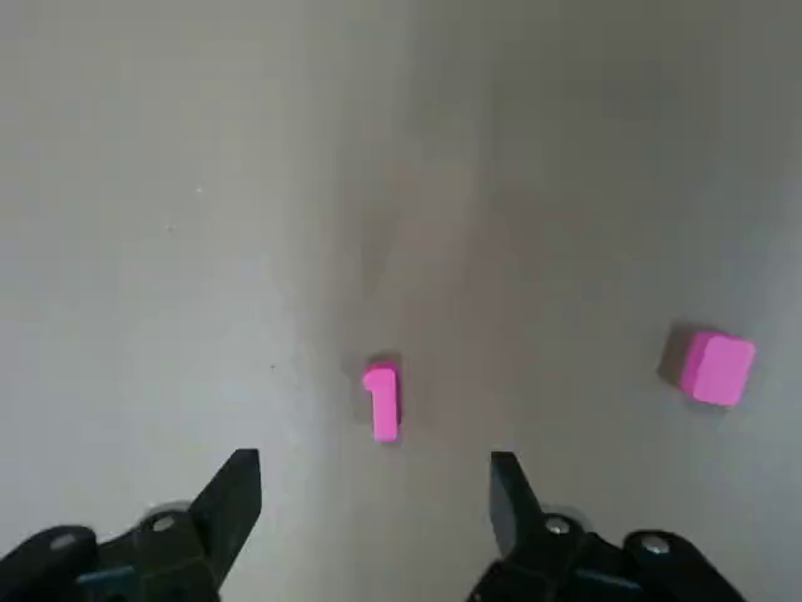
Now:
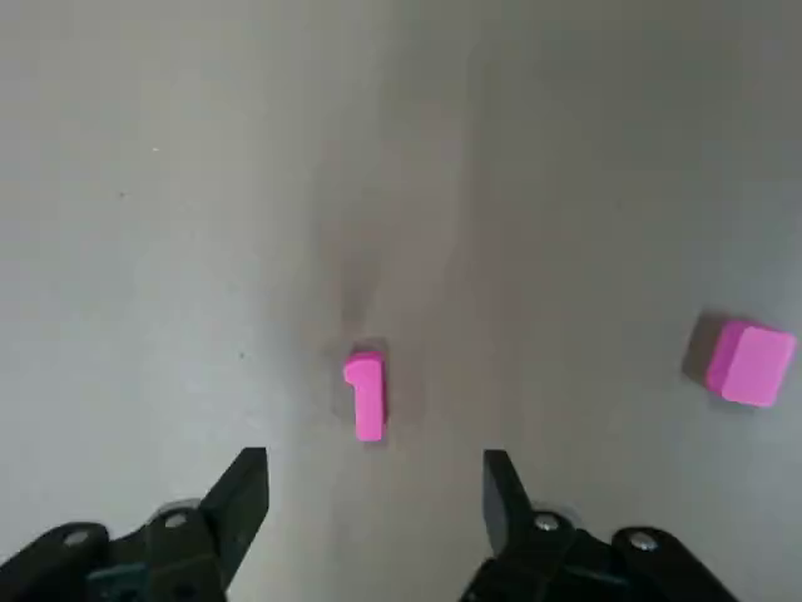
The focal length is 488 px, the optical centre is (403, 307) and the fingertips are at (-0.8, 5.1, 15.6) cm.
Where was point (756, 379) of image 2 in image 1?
[723, 382]
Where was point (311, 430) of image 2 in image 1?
[333, 435]
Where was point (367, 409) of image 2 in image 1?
[383, 414]
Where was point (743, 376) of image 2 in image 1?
[712, 380]
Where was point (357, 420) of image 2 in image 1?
[375, 425]
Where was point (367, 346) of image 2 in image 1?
[383, 357]
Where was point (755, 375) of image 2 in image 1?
[722, 378]
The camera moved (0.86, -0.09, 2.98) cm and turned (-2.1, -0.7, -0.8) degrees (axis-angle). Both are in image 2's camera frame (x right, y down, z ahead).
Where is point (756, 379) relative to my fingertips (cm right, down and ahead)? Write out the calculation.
Same point in image 1: (723, 382)
Lens distortion: small
With the camera's turn undone = (723, 382) rotated by (2.1, 0.7, 0.8) degrees = (729, 369)
Parallax in x = 729 − 756 = -27 px
Pixels from centre = 729 − 403 = 326 px
Depth = (focal length × move right − pixels from centre × move ahead) ÷ parallax = (488 × 0.86 − 326 × 2.98) ÷ (-27) = (419.68 − 971.48) ÷ (-27) = -551.8 ÷ (-27) = 20.4 cm
Right of the camera ≈ 15.0 cm
Down from the camera ≈ 3.0 cm
Offset = (right, down, depth) − fingertips = (15.0, 3.0, 20.4) − (-0.8, 5.1, 15.6) = (15.8, -2.1, 4.8) cm
Between the fingers? no
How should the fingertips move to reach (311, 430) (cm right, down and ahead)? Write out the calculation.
Same point in image 1: (333, 435)
Lens distortion: small
With the camera's turn undone = (333, 435) rotated by (2.1, 0.7, 0.8) degrees = (338, 415)
Parallax in x = 338 − 311 = 27 px
Pixels from centre = 338 − 403 = -65 px
Depth = (focal length × move right − pixels from centre × move ahead) ÷ parallax = (488 × 0.86 − (-65) × 2.98) ÷ 27 = (419.68 − (-193.7)) ÷ 27 = 613.38 ÷ 27 = 22.7 cm
Right of the camera = (x − centre x) × depth ÷ focal length = (311 − 403) × 22.7 ÷ 488 = -4.3 cm
Down from the camera = (y − centre y) × depth ÷ focal length = (430 − 307) × 22.7 ÷ 488 = 5.7 cm
Offset = (right, down, depth) − fingertips = (-4.3, 5.7, 22.7) − (-0.8, 5.1, 15.6) = (-3.5, 0.6, 7.1) cm
Between the fingers? no
